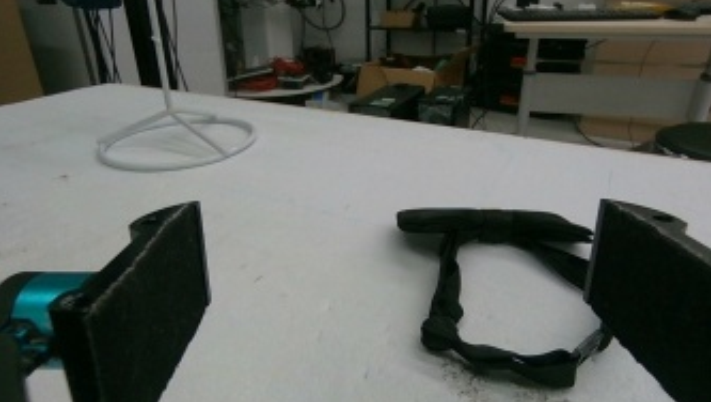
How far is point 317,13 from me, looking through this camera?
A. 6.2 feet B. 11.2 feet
B
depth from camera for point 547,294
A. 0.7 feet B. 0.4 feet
A
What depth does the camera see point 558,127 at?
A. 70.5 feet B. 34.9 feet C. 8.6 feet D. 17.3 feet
C
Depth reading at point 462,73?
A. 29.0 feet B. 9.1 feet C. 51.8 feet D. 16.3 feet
B
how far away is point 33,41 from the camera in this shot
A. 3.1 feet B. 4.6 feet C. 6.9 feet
C
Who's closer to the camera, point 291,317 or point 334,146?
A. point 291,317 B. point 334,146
A
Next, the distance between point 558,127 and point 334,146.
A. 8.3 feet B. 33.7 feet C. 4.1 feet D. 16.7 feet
A
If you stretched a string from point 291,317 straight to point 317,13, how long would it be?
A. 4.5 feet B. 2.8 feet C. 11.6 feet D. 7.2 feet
C
